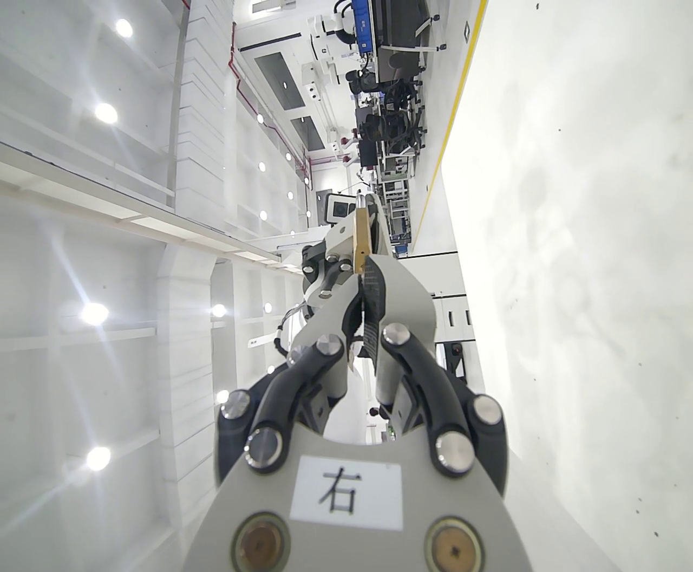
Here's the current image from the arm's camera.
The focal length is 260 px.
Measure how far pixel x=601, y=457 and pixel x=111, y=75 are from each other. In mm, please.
Approx. 5075 millimeters
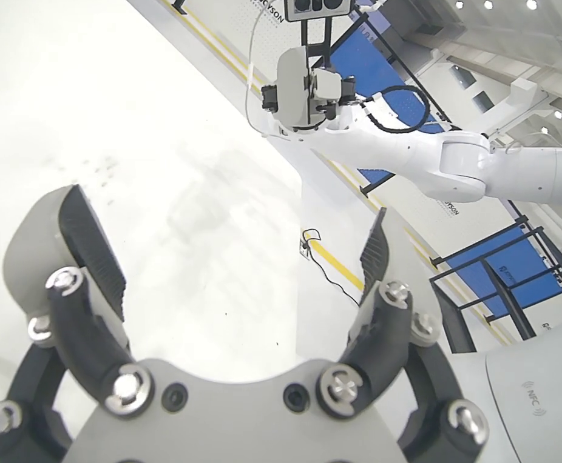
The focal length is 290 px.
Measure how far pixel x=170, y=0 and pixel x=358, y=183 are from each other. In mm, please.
Approx. 2864 millimeters
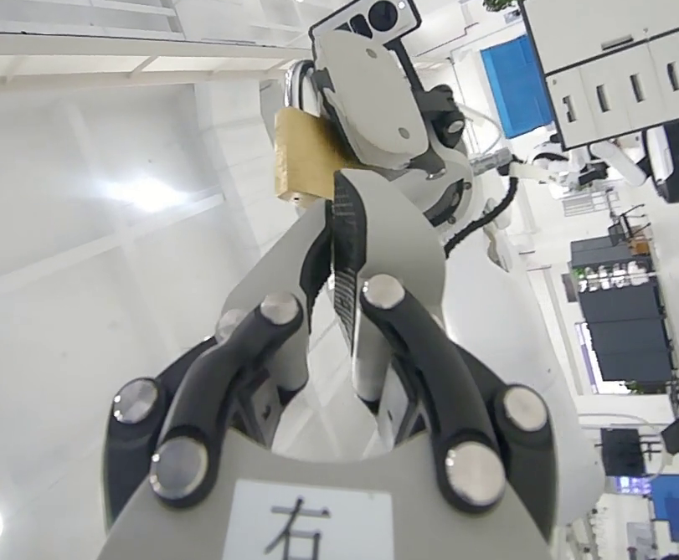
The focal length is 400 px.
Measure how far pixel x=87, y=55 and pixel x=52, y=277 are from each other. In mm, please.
Approx. 1772 millimeters
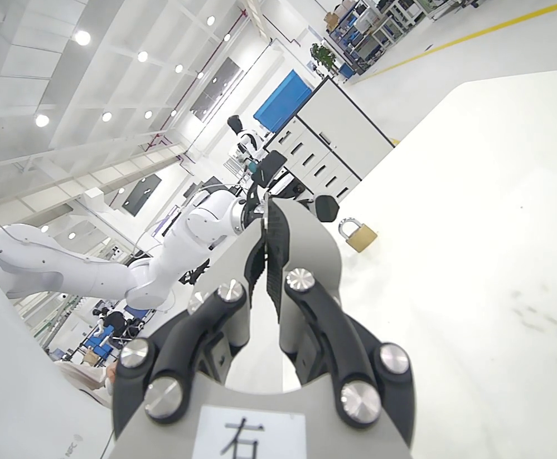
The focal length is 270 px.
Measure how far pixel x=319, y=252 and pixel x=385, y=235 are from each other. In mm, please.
Approx. 383 millimeters
